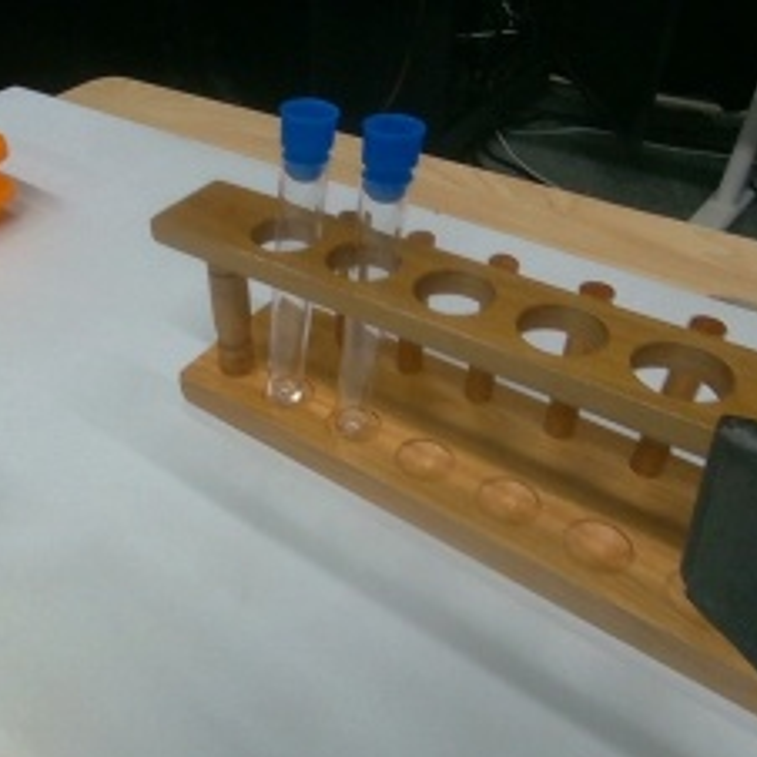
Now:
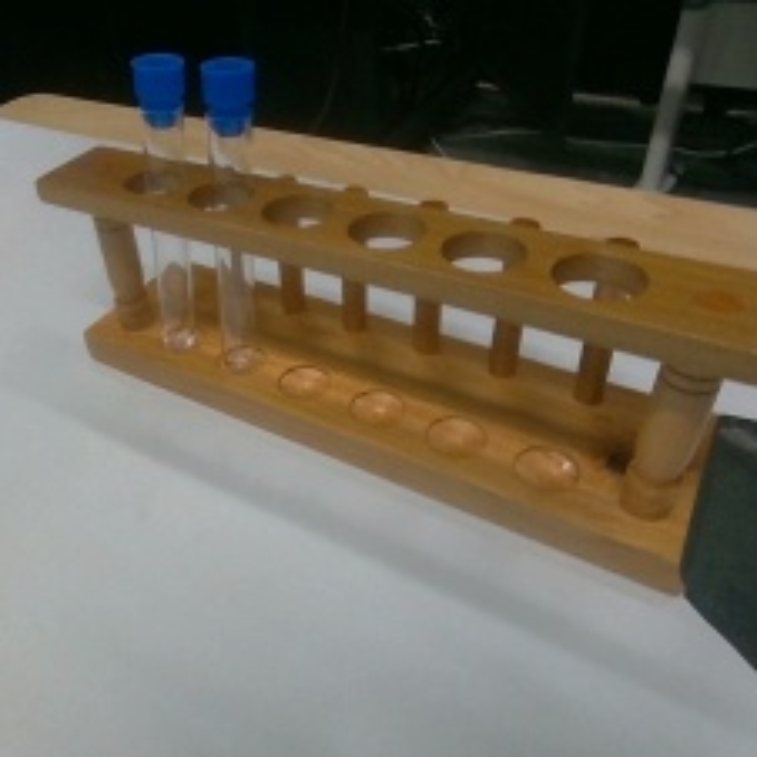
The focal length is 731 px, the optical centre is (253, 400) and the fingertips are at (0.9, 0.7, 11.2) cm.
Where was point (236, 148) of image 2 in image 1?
[390, 214]
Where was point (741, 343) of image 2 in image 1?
out of view
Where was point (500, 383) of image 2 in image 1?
[645, 483]
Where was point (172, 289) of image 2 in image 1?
[285, 335]
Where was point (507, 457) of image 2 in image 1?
[658, 577]
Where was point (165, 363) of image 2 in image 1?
[269, 418]
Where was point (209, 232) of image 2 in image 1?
[351, 306]
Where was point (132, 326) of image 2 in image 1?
[232, 371]
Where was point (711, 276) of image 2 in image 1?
out of view
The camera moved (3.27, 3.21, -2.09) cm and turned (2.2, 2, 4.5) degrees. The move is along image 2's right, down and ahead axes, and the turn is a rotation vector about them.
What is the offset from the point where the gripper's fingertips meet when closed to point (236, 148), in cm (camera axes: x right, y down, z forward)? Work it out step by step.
Same point in image 1: (390, 214)
Lens distortion: small
Corrected for the turn = (390, 214) rotated by (-2.2, -2, -4.5) degrees = (349, 236)
Disparity in x = 349 - 236 = 113 px
Pixels from centre = 349 - 253 = 96 px
Depth = (focal length · move right - pixels from centre · move ahead) / disparity = (731 · 3.27 - 96 · (-2.09)) / 113 = (2390.37 - (-200.64)) / 113 = 2591.01 / 113 = 22.9 cm
Right of the camera = (x - centre x) · depth / focal length = (236 - 253) · 22.9 / 731 = -0.5 cm
Down from the camera = (y - centre y) · depth / focal length = (148 - 400) · 22.9 / 731 = -7.9 cm
Offset = (right, down, depth) - fingertips = (-0.5, -7.9, 22.9) - (0.9, 0.7, 11.2) = (-1.4, -8.6, 11.7) cm
Between the fingers? no
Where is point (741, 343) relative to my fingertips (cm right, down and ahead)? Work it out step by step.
Same point in image 1: out of view, so can't triangulate
Depth ≈ 15.8 cm
Right of the camera ≈ 10.7 cm
Down from the camera ≈ -1.3 cm
Offset = (right, down, depth) - fingertips = (10.7, -1.3, 15.8) - (0.9, 0.7, 11.2) = (9.8, -2.0, 4.6) cm
Between the fingers? no
